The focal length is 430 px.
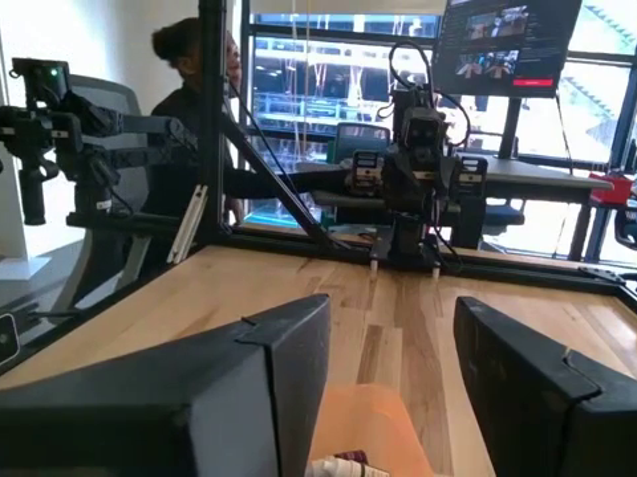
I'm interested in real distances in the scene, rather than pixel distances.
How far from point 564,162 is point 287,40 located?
8.023 ft

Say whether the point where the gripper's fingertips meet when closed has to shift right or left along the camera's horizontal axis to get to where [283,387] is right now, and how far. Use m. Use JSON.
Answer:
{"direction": "left", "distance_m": 0.026}

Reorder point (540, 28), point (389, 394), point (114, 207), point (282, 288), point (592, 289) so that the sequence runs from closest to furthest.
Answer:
1. point (389, 394)
2. point (282, 288)
3. point (592, 289)
4. point (114, 207)
5. point (540, 28)

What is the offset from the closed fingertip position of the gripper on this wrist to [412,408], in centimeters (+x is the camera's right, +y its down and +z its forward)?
(6.6, 13.9, 28.2)

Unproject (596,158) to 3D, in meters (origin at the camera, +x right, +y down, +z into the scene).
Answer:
(2.299, -0.665, 3.349)

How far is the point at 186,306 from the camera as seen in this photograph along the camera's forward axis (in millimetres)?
564

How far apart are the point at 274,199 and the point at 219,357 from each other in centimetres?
82.9

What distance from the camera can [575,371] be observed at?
0.207 feet

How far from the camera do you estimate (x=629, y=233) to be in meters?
2.86

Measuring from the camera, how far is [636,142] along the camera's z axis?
324.0cm

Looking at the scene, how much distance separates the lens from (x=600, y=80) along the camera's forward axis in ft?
10.59

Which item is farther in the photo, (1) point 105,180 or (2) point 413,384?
(1) point 105,180

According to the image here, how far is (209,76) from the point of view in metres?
0.72

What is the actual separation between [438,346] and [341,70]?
3271 millimetres

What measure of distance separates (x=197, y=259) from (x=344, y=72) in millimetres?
3045

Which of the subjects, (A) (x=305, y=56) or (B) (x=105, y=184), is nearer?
(B) (x=105, y=184)

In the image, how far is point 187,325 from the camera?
518mm

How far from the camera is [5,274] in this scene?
8.217ft

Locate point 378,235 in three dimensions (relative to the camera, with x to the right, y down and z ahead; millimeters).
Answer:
(123, -7, 862)

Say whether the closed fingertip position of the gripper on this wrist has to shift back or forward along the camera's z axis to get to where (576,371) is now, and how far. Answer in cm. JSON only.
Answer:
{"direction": "back", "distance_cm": 4.5}

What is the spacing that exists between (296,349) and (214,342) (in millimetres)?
15

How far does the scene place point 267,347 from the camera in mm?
70

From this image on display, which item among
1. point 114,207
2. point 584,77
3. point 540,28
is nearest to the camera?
point 114,207

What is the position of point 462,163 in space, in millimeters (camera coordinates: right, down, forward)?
(192, -100, 559)

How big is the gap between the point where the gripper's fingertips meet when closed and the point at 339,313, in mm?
472

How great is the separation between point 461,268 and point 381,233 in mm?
196

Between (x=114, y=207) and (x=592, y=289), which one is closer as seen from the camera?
(x=592, y=289)
